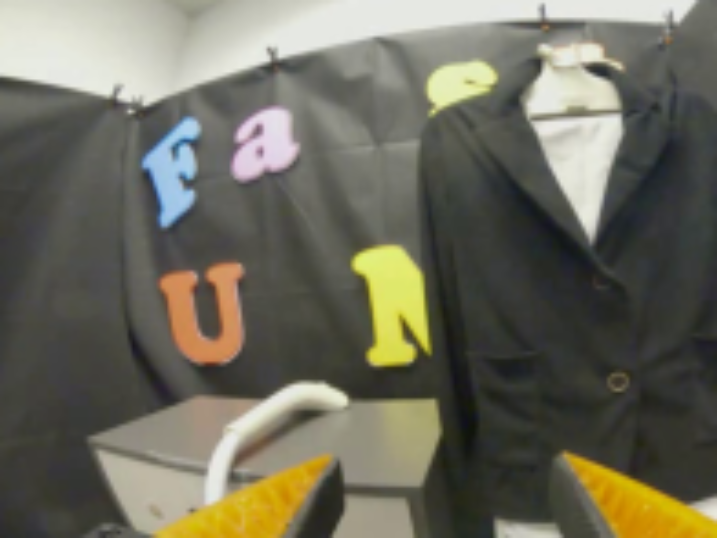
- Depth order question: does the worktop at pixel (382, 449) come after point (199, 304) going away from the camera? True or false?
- false
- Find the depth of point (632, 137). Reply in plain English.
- Approximately 404 millimeters.
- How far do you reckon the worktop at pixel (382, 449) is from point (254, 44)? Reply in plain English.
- Roughly 1416 millimeters in a straight line.
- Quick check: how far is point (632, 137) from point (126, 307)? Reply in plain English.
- 1371 millimeters or so.
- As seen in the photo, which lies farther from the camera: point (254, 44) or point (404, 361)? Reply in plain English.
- Point (254, 44) is further away.
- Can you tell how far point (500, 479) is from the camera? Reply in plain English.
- About 438 millimeters from the camera.
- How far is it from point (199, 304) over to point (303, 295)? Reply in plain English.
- About 350 millimeters, straight-line.
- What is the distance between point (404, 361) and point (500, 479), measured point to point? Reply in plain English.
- I'd say 556 millimeters.
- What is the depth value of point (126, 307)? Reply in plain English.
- Approximately 1206 millimeters.
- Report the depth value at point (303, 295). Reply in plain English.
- 1071 millimeters from the camera.
